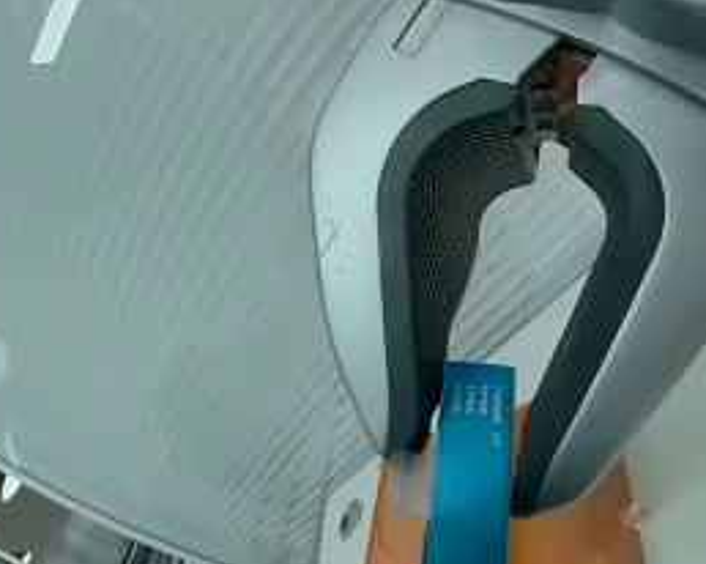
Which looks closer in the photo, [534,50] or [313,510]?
[534,50]

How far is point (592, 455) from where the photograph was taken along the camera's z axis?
86mm

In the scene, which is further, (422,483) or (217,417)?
(217,417)

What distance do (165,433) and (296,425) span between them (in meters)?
0.254

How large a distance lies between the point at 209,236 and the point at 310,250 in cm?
13.3

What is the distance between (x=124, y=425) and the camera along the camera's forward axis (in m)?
0.710

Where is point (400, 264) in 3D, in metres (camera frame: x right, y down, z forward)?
(0.013, -0.005, 0.113)

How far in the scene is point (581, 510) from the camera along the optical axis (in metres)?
0.235

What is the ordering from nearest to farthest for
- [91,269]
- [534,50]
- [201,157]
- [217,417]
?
[534,50] < [201,157] < [91,269] < [217,417]

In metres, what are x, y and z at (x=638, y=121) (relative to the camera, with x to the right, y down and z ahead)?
(0.073, -0.047, 0.095)

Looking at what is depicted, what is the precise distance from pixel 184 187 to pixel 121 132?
105 millimetres

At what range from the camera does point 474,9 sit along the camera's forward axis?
0.114m

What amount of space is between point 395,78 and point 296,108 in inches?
15.22

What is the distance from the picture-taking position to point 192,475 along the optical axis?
0.752m

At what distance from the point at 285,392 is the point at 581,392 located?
59.7cm

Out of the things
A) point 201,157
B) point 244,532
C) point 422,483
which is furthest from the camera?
point 244,532

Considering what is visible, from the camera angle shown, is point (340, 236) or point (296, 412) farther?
point (296, 412)

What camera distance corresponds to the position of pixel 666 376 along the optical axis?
0.082 metres

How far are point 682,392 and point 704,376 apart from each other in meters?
0.023

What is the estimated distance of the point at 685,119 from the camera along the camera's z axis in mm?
90

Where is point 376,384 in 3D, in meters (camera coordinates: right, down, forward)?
(0.006, 0.028, 0.110)

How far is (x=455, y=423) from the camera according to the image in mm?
81

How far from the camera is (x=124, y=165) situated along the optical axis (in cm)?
51.8
